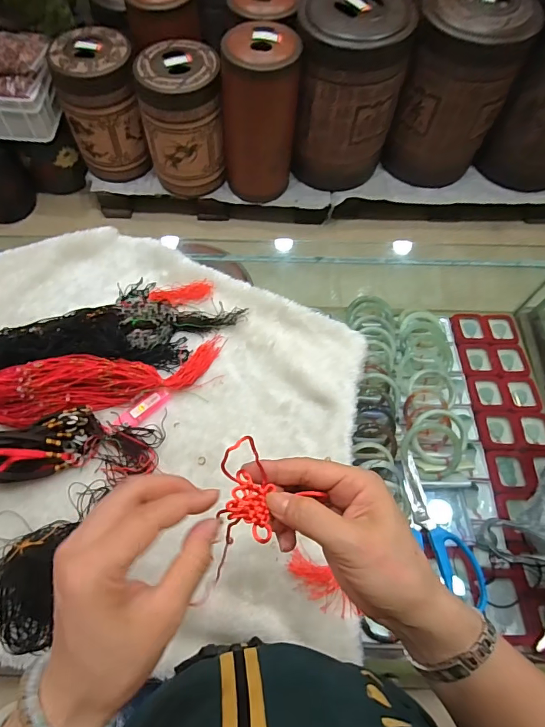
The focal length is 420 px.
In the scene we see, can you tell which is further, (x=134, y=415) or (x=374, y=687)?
(x=134, y=415)

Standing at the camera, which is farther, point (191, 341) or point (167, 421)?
point (191, 341)

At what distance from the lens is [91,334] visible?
536 millimetres

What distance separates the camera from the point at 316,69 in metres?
1.42

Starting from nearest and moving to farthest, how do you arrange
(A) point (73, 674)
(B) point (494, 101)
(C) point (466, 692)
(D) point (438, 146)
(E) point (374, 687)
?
1. (A) point (73, 674)
2. (C) point (466, 692)
3. (E) point (374, 687)
4. (B) point (494, 101)
5. (D) point (438, 146)

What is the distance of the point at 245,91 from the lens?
1477mm

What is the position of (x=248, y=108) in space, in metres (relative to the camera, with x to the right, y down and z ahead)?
(-0.086, -0.857, 1.511)

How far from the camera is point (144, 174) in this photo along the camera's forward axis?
1.80 metres

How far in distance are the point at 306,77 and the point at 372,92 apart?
22.5 cm

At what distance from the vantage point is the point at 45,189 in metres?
1.85

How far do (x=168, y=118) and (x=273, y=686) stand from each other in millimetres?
1633

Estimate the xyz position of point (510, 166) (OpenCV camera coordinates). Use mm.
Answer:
(886, -724, 1697)

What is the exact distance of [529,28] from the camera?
136.5 centimetres

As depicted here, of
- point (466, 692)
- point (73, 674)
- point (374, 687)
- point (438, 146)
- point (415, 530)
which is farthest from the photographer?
point (438, 146)

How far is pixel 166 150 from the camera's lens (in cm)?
160.0

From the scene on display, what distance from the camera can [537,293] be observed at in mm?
774

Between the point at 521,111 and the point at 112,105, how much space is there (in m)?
1.41

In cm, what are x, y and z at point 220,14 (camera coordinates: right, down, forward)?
(-18.9, -119.9, 156.9)

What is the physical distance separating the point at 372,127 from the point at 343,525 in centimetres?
164.4

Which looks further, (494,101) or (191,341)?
(494,101)

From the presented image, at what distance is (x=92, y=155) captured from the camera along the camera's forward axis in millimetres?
1672

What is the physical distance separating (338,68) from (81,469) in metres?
1.47

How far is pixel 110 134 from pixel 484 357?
5.085ft
